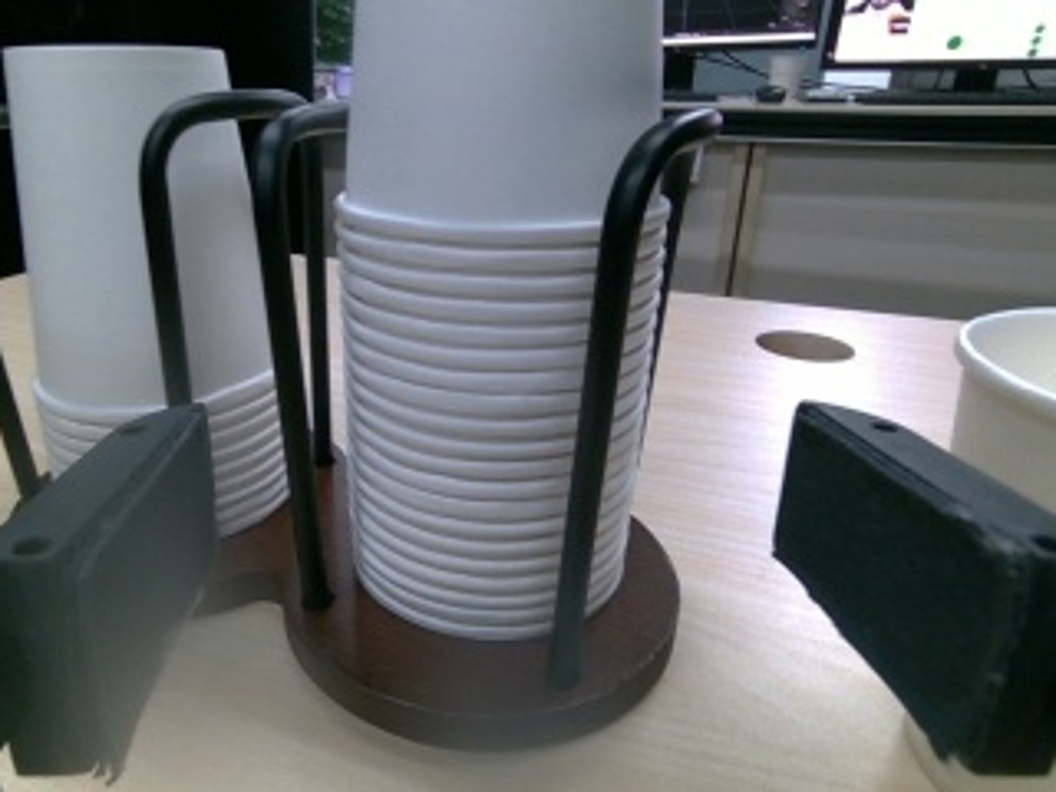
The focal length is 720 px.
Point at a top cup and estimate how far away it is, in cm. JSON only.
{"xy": [506, 90], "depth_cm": 12.6}
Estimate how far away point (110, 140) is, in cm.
16.9
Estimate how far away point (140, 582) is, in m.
0.07
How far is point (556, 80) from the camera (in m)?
0.13
